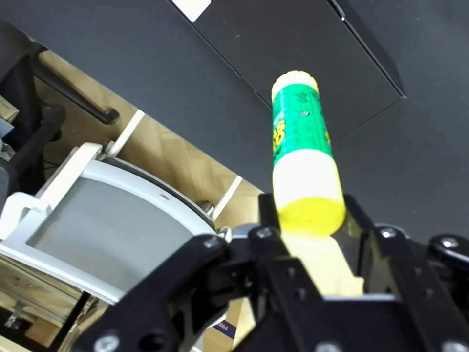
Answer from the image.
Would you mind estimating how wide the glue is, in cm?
2.9
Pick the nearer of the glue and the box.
glue
